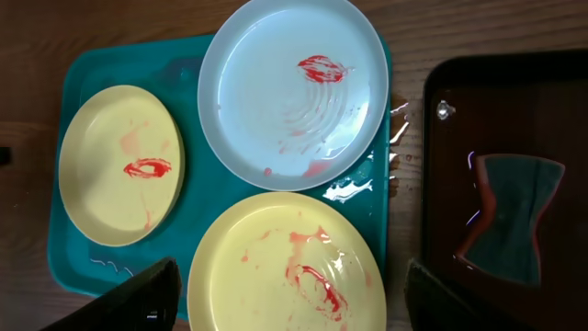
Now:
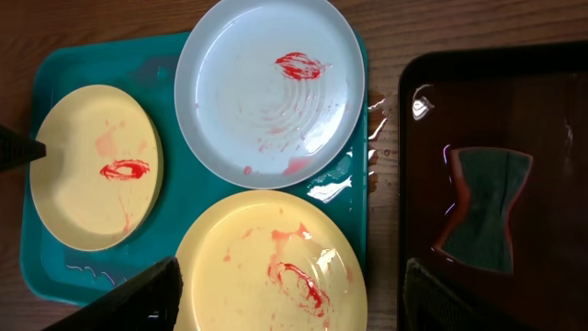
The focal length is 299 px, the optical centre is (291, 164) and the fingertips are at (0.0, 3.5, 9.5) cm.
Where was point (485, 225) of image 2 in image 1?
[512, 234]
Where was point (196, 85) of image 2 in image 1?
[218, 87]
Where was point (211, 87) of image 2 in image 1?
[234, 89]
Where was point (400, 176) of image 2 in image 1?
[422, 182]
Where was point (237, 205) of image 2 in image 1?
[256, 206]
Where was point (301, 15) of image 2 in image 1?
[325, 18]
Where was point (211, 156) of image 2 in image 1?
[232, 157]
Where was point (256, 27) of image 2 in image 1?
[280, 29]
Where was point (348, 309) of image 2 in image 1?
[366, 314]
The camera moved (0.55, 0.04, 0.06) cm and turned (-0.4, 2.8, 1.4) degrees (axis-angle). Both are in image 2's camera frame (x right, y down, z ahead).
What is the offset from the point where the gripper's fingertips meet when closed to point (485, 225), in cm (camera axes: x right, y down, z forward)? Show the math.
In image 1: (512, 234)
Lens distortion: small
With the camera's turn undone = (512, 234) rotated by (0.4, -2.8, -1.4) degrees = (491, 224)
Parallax in x = 491 - 485 = 6 px, too small to triangulate
Estimated depth ≈ 23.9 cm
Right of the camera ≈ 15.7 cm
Down from the camera ≈ 4.9 cm
From the fingertips = (right, down, depth) - fingertips = (15.7, 4.9, 23.9) - (0.0, 3.5, 9.5) = (15.7, 1.4, 14.4) cm
If I closed now, would that point be between the fingertips? no
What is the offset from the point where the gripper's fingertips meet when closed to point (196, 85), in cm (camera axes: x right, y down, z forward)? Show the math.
In image 1: (218, 87)
Lens distortion: small
With the camera's turn undone = (218, 87) rotated by (0.4, -2.8, -1.4) degrees = (200, 86)
Parallax in x = 200 - 196 = 4 px, too small to triangulate
Estimated depth ≈ 30.7 cm
Right of the camera = (x - centre x) × depth / focal length = (196 - 291) × 30.7 / 299 = -9.8 cm
Down from the camera = (y - centre y) × depth / focal length = (85 - 164) × 30.7 / 299 = -8.1 cm
From the fingertips = (right, down, depth) - fingertips = (-9.8, -8.1, 30.7) - (0.0, 3.5, 9.5) = (-9.8, -11.6, 21.2) cm
If I closed now, would that point be between the fingertips? no
